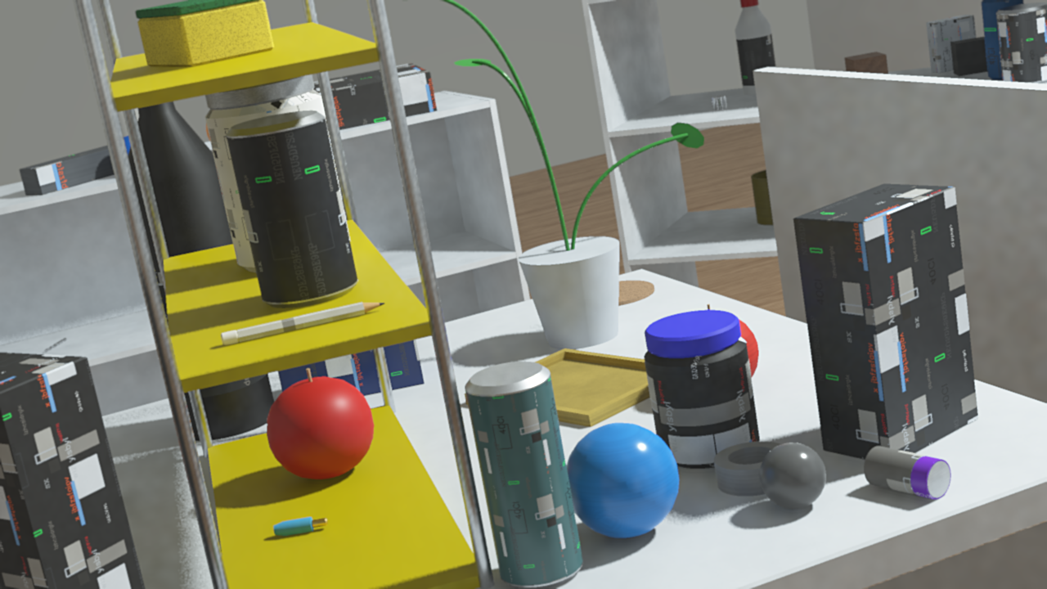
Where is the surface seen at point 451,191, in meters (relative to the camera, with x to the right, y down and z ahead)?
(-0.123, -0.178, 2.672)

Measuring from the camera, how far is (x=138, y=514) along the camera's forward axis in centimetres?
121.0

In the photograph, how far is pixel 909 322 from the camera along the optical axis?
3.436 ft

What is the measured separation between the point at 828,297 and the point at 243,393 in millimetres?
556

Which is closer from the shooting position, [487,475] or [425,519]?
[487,475]

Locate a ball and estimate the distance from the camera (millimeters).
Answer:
[622,479], 971 millimeters

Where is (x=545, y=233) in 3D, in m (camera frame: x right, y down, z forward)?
(0.069, -0.194, 4.933)

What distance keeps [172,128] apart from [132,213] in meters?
0.463

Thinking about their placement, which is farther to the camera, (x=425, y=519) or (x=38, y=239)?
(x=38, y=239)

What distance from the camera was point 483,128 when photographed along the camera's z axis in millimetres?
2462

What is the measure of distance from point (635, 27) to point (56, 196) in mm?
1002

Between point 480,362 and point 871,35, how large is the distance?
4.826 m

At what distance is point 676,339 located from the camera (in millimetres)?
1079

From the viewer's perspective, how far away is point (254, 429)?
54.00 inches

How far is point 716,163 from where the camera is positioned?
220.18 inches

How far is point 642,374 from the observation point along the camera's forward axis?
1327 millimetres

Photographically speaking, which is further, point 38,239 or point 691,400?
point 38,239

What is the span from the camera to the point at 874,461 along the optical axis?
3.307 feet
